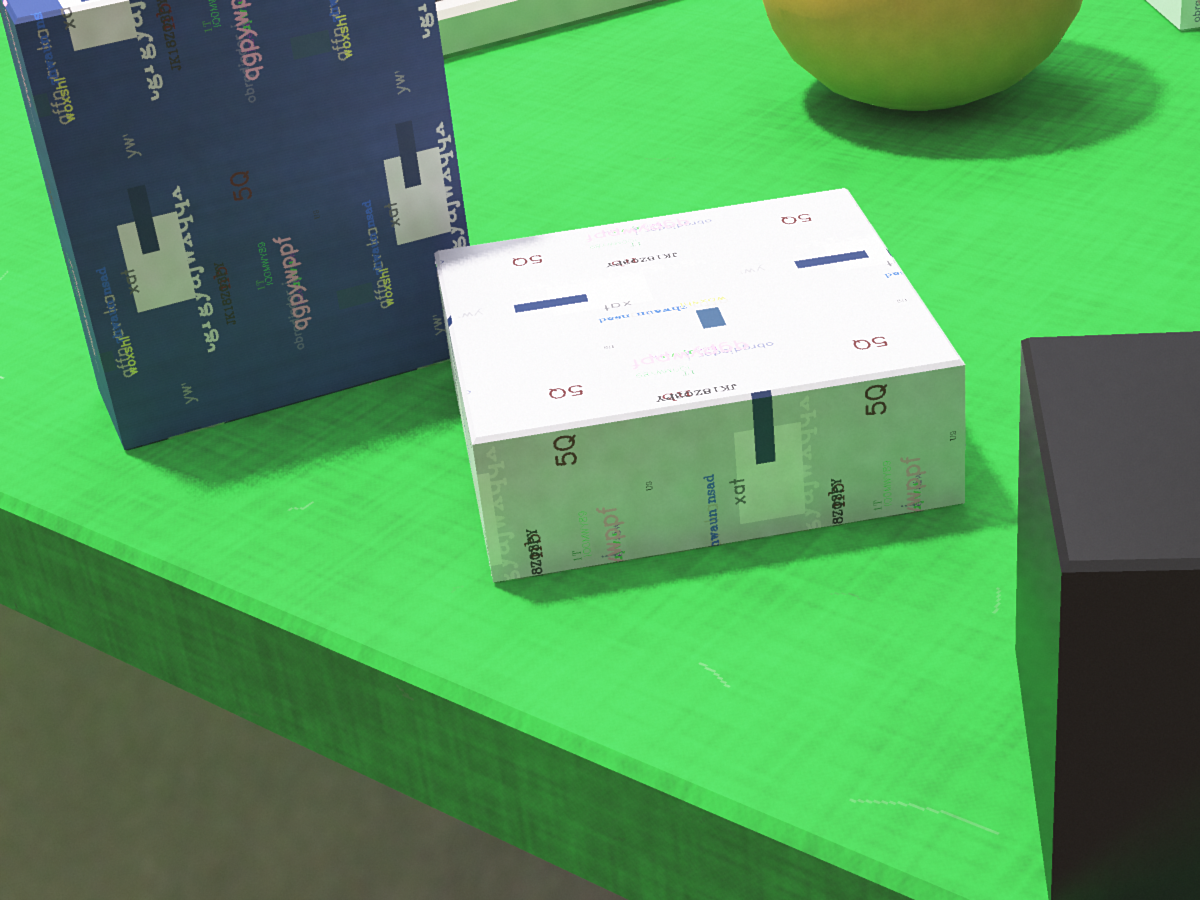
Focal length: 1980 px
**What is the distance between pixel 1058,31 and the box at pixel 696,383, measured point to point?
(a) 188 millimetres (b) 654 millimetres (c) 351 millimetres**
a

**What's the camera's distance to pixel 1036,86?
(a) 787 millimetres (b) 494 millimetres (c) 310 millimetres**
b

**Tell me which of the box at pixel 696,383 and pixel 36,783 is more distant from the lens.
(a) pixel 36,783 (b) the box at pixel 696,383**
a

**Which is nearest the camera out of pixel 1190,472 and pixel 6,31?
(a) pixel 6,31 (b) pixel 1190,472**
b

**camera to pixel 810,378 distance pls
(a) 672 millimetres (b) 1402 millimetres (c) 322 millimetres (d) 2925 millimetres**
c

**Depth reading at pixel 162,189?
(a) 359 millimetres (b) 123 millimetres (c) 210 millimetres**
a

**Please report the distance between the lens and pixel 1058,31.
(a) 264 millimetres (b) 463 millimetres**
b

